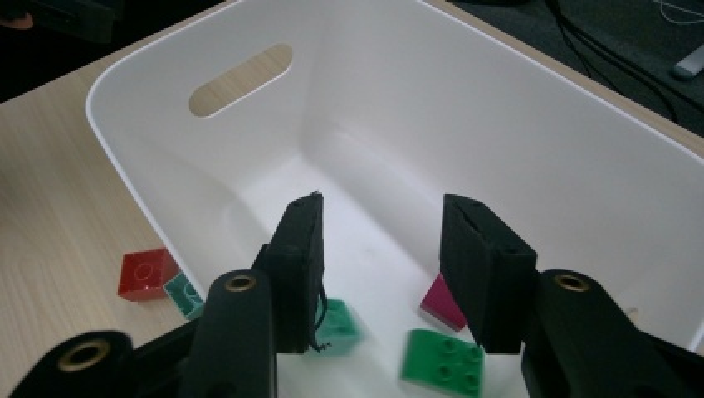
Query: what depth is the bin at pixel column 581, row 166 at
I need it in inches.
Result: The depth is 7.4 in.
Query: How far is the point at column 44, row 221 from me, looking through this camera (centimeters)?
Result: I'd say 30.8 cm.
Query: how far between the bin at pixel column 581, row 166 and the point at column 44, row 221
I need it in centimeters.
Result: It comes to 40.5 cm.
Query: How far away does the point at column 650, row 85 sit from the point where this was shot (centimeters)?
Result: 126.7 cm or so.
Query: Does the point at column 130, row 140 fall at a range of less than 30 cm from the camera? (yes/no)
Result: yes
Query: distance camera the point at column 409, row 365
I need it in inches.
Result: 8.8 in or so.
